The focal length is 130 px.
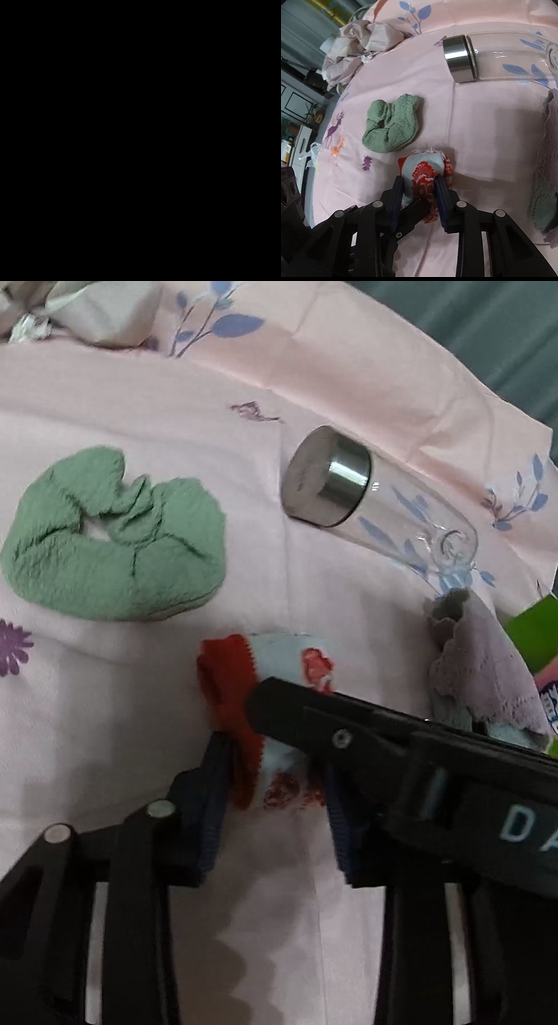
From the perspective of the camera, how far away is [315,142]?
61.5 cm

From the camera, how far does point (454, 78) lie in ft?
0.499

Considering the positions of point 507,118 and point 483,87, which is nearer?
point 507,118

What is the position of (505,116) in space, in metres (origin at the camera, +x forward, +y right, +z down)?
(0.122, 0.094, -0.026)

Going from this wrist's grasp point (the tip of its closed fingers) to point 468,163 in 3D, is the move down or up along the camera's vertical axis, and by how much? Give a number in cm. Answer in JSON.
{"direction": "up", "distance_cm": 1.9}

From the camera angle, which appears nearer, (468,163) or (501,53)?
(468,163)

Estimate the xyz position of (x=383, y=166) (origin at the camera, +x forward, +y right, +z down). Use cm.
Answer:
(17.6, -5.0, 3.9)

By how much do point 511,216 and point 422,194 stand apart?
0.288ft

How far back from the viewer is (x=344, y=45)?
0.305 meters

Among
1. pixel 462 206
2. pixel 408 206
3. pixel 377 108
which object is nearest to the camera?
pixel 462 206

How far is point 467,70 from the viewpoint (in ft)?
0.430

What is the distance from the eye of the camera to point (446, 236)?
0.103 meters

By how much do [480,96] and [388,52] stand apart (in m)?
0.328

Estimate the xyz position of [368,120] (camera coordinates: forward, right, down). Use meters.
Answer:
(0.203, -0.084, -0.030)

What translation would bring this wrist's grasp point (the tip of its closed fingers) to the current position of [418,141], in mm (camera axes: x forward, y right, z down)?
(36, -1, -40)

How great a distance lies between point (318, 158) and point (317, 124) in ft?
6.097

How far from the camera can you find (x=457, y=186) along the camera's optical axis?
120 mm

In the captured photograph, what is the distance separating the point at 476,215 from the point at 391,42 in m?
0.434

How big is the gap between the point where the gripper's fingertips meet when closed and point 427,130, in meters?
0.065

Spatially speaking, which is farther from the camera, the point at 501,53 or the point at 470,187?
the point at 501,53

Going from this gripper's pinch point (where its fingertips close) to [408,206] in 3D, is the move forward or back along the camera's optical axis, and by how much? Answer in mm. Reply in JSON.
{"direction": "back", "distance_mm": 32}

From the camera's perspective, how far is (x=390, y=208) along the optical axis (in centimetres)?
7.2

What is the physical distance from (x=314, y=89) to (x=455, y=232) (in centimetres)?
250.8

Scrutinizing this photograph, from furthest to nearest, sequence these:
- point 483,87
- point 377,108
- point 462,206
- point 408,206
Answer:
1. point 377,108
2. point 483,87
3. point 408,206
4. point 462,206

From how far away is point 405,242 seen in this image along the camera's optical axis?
0.117 m

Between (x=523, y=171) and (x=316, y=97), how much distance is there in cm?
252.3

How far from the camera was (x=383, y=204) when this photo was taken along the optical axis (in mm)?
75
